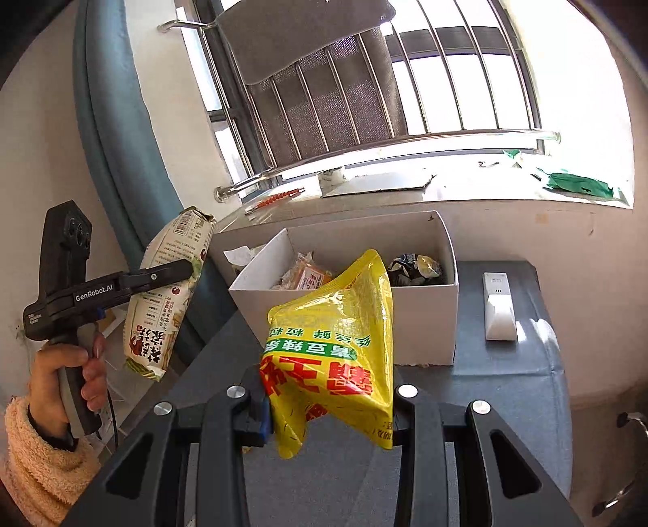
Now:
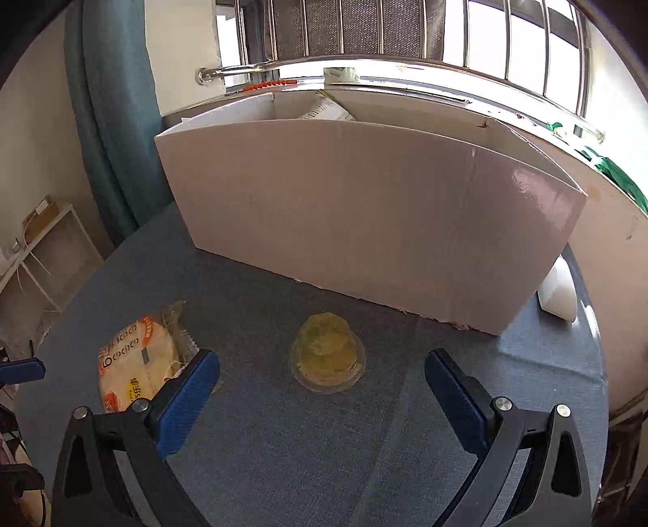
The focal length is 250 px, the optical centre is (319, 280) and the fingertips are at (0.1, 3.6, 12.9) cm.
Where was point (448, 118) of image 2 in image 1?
[406, 222]
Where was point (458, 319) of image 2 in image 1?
[421, 361]
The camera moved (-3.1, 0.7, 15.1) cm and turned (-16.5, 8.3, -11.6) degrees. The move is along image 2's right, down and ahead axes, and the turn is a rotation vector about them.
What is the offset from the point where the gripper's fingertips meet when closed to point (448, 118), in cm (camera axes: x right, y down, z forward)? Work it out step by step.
Same point in image 1: (406, 222)
Lens distortion: too large to triangulate
Estimated depth ≈ 20.6 cm
Right of the camera ≈ 14.4 cm
Down from the camera ≈ -18.0 cm
From the fingertips = (right, down, depth) − fingertips = (14.4, -18.0, 20.6) − (0.1, 3.6, 12.9) = (14.3, -21.6, 7.7) cm
Between the fingers? no
